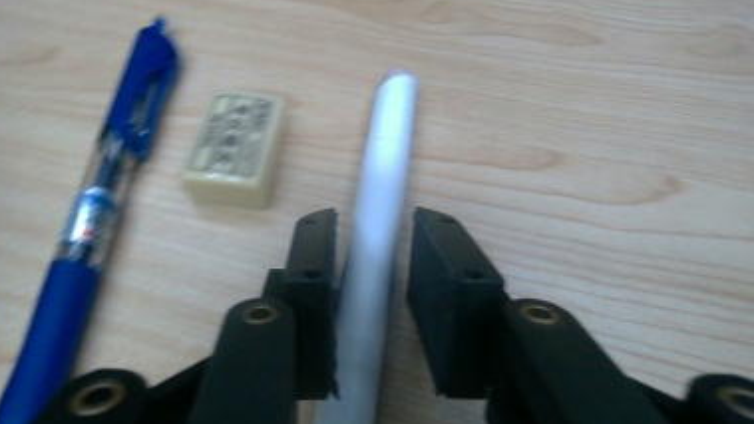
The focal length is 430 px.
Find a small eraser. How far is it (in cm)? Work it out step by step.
Position in the image: (235, 148)
Endpoints: (224, 203), (243, 94)
Size in pixels = √((243 − 224)² + (203 − 94)²) = 111 px
Physical size ≈ 3.3 cm
Depth = focal length × physical size / size in pixels = 430 × 3.3 / 111 = 12.8 cm
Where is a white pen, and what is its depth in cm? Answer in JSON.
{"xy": [378, 237], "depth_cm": 9.5}
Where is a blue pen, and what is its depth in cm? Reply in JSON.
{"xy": [98, 219], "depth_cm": 11.2}
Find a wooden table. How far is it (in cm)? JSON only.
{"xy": [607, 110], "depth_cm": 13.9}
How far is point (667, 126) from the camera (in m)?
0.135
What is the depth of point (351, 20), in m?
0.161
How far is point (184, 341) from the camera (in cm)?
10.6
